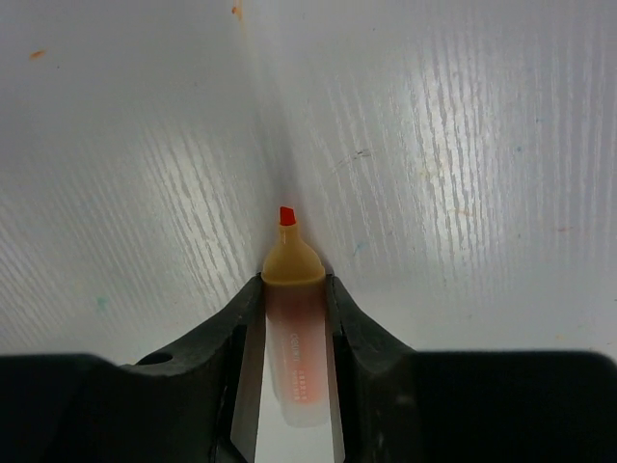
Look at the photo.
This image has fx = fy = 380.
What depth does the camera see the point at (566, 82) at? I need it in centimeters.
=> 12.0cm.
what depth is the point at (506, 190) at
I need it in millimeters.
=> 137mm.
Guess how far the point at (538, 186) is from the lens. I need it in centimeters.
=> 13.6cm.
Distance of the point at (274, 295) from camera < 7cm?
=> Nope.
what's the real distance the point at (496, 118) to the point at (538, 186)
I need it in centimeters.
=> 3.1cm.
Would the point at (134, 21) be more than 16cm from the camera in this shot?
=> Nope.
